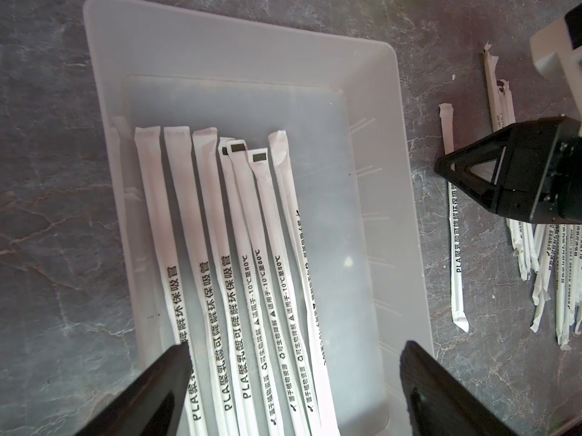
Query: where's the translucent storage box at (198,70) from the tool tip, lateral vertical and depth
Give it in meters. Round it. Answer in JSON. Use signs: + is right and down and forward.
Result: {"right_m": -0.06, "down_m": -0.10, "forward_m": 0.13}
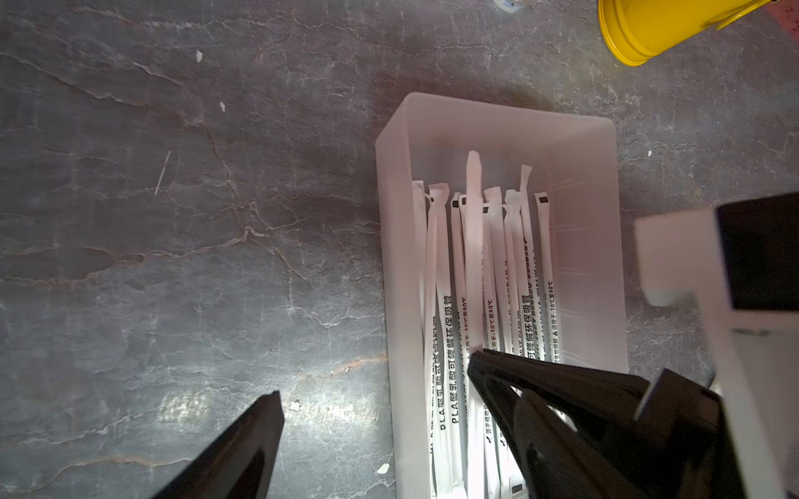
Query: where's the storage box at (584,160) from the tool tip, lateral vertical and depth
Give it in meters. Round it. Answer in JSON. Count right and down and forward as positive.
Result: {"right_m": 0.16, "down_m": -0.04, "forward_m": 0.17}
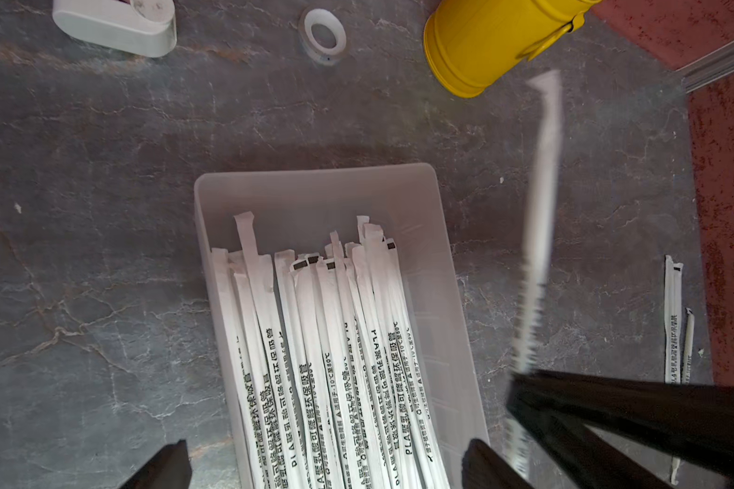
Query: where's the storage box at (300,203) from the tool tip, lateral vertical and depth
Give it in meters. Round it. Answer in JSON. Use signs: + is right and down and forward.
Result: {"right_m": -0.02, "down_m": -0.02, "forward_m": 0.19}
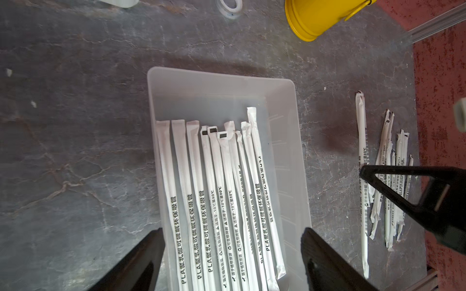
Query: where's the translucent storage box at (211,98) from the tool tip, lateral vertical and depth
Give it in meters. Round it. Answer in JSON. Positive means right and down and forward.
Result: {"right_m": -0.03, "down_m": -0.04, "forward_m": 0.16}
